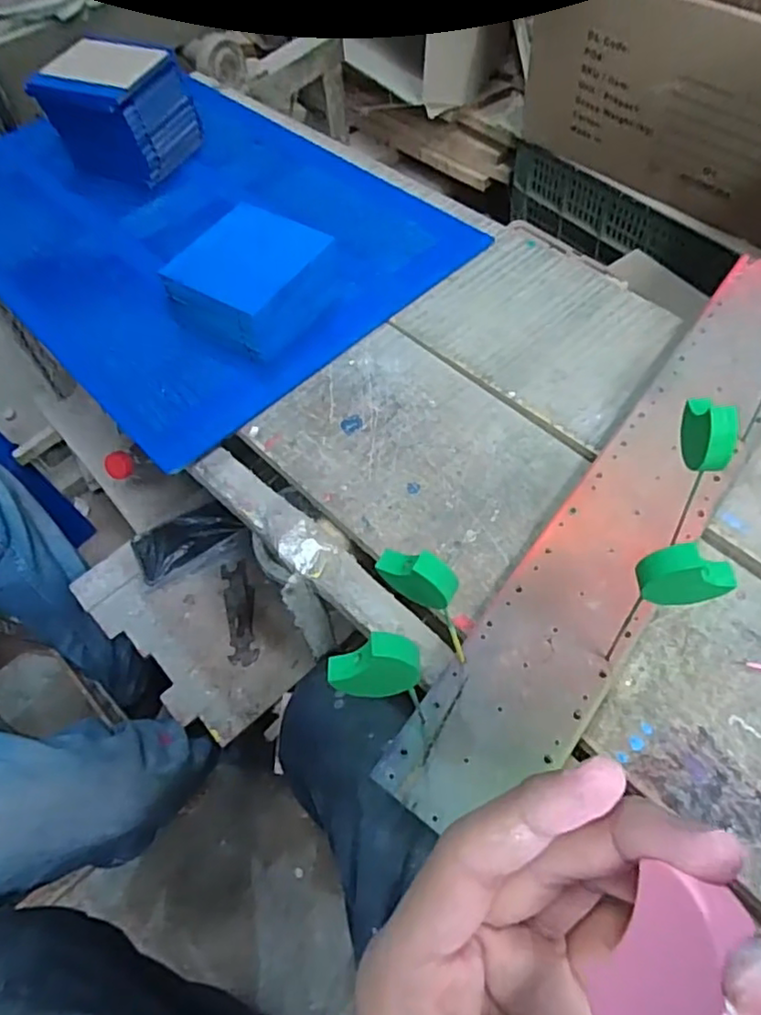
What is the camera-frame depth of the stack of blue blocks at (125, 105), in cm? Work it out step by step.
Edges: (77, 41), (169, 176)
Real size across the line of sight ≈ 18.7 cm
Size in the image = √((169 − 77)² + (176 − 41)²) = 163 px
Focal length ≈ 630 px
Depth = focal length × real size ÷ size in the image = 630 × 18.7 ÷ 163 = 72.3 cm
